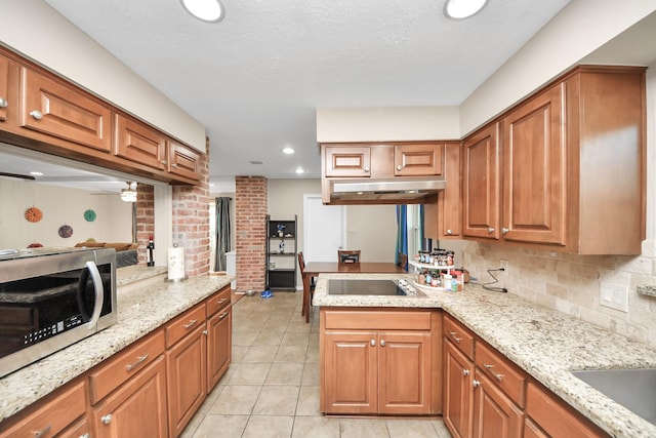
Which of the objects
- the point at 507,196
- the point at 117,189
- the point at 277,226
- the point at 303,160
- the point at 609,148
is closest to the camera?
the point at 609,148

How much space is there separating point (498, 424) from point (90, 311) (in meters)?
1.97

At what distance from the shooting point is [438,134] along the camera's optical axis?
6.79 feet

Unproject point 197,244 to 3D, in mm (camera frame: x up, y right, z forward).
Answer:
(-252, -1284, 2443)

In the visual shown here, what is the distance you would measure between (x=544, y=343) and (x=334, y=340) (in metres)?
1.16

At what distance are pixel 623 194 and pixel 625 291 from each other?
0.46 meters

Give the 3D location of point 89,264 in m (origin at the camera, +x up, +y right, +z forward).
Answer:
(-0.21, -1.09, 1.14)

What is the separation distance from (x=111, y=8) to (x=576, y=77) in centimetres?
211

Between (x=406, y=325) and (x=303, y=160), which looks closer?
(x=406, y=325)

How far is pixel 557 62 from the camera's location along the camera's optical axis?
118 cm

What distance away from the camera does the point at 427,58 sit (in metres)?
1.46

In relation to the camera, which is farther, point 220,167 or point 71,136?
point 220,167

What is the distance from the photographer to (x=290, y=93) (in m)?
1.83

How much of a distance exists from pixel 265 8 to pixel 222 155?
8.61 feet

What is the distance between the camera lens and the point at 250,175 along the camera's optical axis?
4.95 metres

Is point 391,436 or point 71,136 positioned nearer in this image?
point 71,136

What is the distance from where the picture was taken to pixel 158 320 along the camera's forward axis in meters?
1.39

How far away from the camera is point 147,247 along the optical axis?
7.51ft

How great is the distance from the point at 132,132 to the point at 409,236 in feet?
12.9

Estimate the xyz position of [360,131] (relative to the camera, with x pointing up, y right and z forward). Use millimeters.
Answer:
(731, 271, 2086)

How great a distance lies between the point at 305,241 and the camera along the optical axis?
5.26 meters

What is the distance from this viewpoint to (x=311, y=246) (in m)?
5.27

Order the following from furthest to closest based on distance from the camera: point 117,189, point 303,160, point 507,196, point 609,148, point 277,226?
point 277,226
point 303,160
point 117,189
point 507,196
point 609,148
